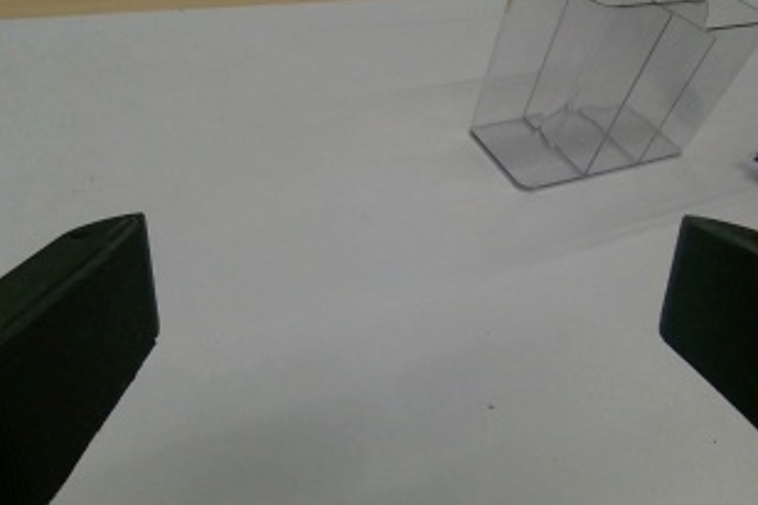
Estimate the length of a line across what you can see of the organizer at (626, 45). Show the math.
Physical span ~ 13.7 cm
Edges: (489, 70), (745, 63)
Span in the image = sqrt((745 - 489)**2 + (70 - 63)**2) = 256 px
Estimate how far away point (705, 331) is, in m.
0.08
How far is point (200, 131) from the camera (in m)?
0.29
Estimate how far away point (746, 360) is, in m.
0.08
